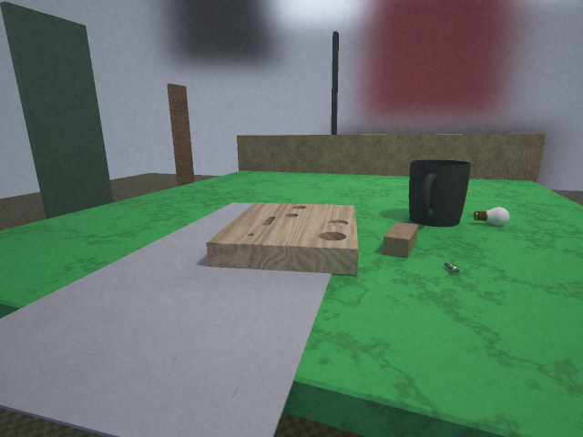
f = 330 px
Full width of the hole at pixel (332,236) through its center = 1.1 in
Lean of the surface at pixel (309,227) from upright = 90°
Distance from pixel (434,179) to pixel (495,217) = 4.0 in
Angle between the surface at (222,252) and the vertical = 0°
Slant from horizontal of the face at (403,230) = 0°
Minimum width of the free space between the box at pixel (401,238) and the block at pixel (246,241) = 1.1 in
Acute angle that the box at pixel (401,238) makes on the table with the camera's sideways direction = 61°
